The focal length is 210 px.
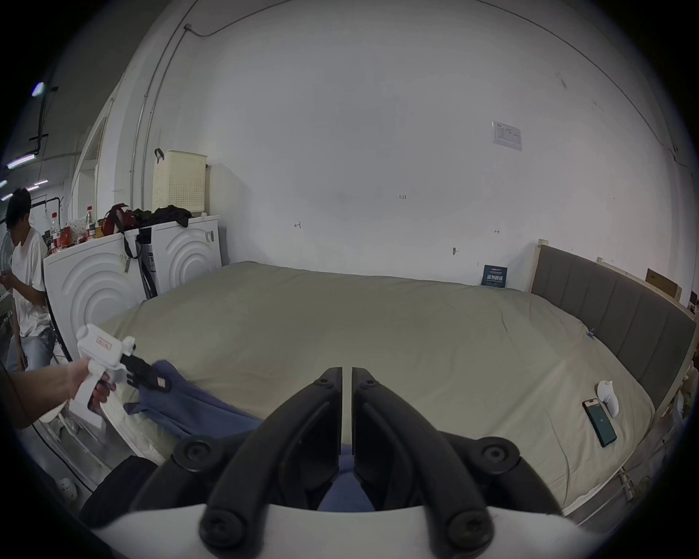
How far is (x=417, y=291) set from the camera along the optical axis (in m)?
0.96

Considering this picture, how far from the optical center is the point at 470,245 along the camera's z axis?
3.629 ft

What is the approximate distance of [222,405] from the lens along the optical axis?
302 mm

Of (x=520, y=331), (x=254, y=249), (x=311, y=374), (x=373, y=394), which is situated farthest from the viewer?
(x=254, y=249)

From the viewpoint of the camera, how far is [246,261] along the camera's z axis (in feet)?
4.51

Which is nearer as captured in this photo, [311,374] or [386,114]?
[311,374]

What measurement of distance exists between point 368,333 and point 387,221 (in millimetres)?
767

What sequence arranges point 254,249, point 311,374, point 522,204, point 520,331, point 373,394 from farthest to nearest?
point 254,249 → point 522,204 → point 520,331 → point 311,374 → point 373,394

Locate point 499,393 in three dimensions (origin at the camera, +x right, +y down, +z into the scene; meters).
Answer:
(0.349, 0.263, 0.351)

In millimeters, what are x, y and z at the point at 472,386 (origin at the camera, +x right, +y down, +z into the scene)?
(286, 248, 388)

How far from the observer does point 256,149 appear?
3.822ft

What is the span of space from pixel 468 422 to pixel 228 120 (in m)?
2.10

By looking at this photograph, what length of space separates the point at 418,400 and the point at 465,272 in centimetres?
101.9

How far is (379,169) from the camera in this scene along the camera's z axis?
1.08 m

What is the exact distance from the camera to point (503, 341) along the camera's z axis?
0.54 m

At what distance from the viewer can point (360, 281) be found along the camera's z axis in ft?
3.51

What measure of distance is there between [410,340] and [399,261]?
28.01 inches

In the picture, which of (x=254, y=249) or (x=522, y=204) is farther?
(x=254, y=249)

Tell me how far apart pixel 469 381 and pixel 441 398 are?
97 mm

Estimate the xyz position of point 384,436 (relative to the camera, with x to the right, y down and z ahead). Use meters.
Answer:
(0.013, 0.056, 0.060)

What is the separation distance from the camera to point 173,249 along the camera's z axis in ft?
2.92

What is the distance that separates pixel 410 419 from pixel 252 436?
0.05m
